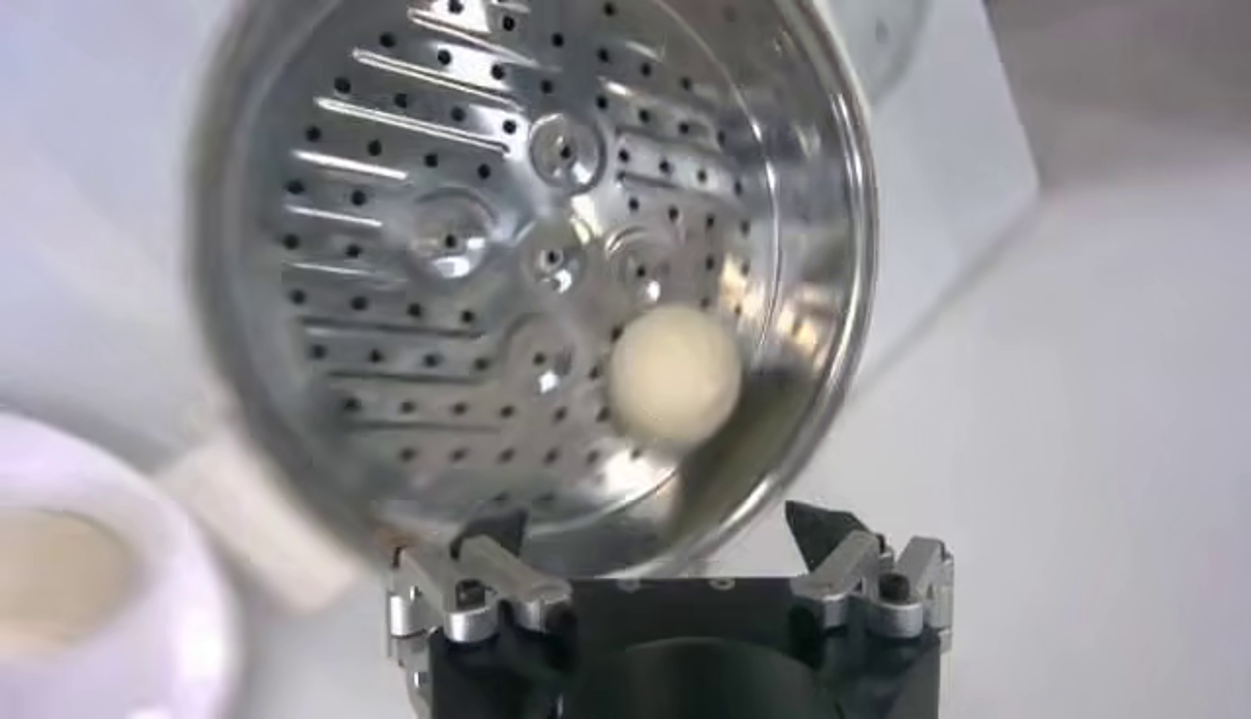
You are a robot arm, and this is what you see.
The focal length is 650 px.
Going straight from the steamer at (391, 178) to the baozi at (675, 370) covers 15.6 centimetres.
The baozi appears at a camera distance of 31.5 centimetres.
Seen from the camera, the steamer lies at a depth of 28.6 centimetres.
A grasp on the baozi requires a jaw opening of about 7.2 centimetres.
